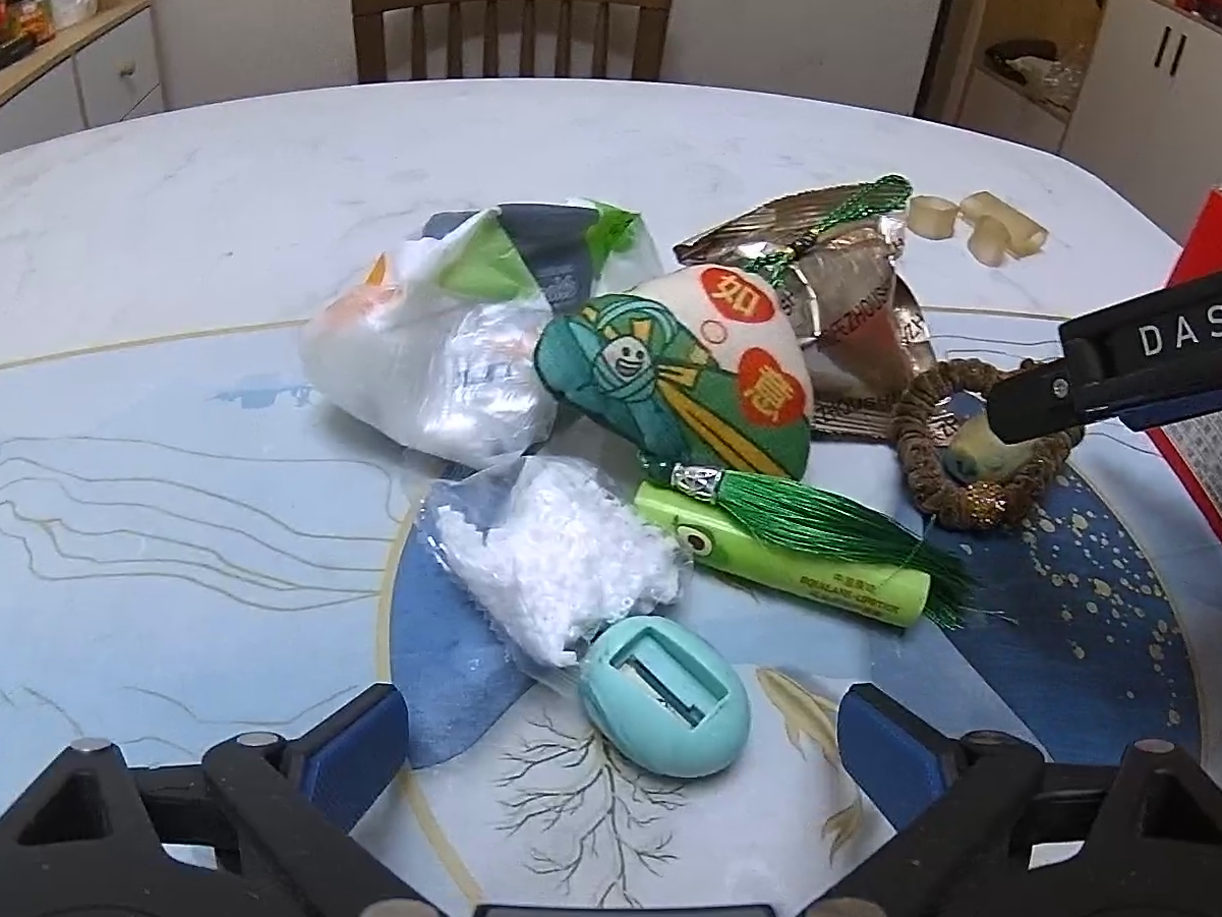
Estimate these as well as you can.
Q1. To place a cup beside the teal egg-shaped sharpener at [662, 695] on the side away from the green lip-balm tube at [888, 594], should it go right or left of the teal egg-shaped sharpener at [662, 695] in the image?
A1. left

Q2. Measuring in pixels up from the bottom edge of the photo, is the teal egg-shaped sharpener at [662, 695] at a lesser height than the tassel at [793, 516]?
A2. yes

Q3. From the camera's view, which way should the green lip-balm tube at [888, 594] be slid if it is meant to get closer to the teal egg-shaped sharpener at [662, 695] sideways: right or left?
A3. left

Q4. If the screen darkens row by row starting at the top, which of the teal egg-shaped sharpener at [662, 695] or the tassel at [793, 516] goes dark first?
A4. the tassel

